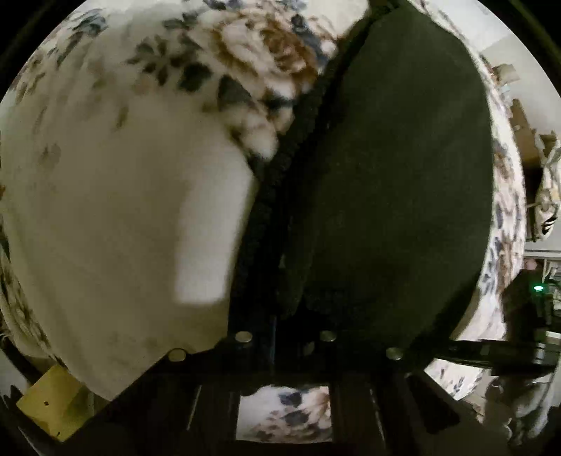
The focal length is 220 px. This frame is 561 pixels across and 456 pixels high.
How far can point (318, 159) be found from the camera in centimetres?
10.1

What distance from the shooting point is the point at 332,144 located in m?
0.102

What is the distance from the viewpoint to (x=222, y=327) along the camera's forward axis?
0.096 metres

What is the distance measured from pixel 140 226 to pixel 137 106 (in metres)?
0.062

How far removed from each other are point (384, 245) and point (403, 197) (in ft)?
0.101

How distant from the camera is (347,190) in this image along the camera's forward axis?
0.107 meters

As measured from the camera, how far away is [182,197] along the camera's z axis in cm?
8.6

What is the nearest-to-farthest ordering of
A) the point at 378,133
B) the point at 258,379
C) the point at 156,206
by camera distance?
the point at 258,379
the point at 156,206
the point at 378,133

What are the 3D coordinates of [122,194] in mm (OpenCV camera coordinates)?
(-73, -19, 77)

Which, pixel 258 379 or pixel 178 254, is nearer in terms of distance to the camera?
pixel 258 379

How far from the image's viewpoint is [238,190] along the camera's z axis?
0.308ft

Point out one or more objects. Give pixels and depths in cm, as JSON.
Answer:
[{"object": "floral fleece blanket", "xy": [115, 196], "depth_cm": 7.5}, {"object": "dark green knit garment", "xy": [396, 168], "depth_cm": 10.9}]

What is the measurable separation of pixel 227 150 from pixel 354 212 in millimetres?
70

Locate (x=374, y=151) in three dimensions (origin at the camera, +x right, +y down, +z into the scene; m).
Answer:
(0.052, -0.048, 0.107)

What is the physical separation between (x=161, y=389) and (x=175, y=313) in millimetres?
44

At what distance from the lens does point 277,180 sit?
3.86 inches

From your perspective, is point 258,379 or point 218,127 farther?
point 218,127

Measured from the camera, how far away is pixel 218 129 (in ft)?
0.291
